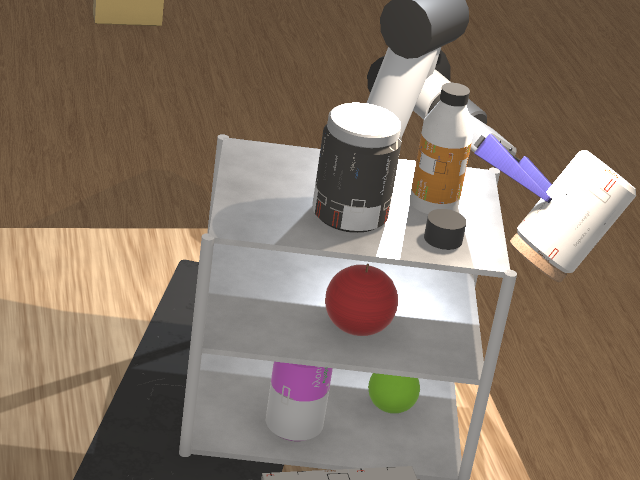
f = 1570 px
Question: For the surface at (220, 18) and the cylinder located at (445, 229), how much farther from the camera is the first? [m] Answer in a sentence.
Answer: Compared with the cylinder located at (445, 229), the surface at (220, 18) is farther from the lens by 2.73 m.

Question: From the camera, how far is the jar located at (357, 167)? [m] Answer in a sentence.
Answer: Measured from the camera, the jar located at (357, 167) is 1.61 m away.

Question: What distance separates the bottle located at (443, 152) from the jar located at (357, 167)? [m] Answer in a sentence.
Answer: The direct distance between the bottle located at (443, 152) and the jar located at (357, 167) works out to 0.11 m.

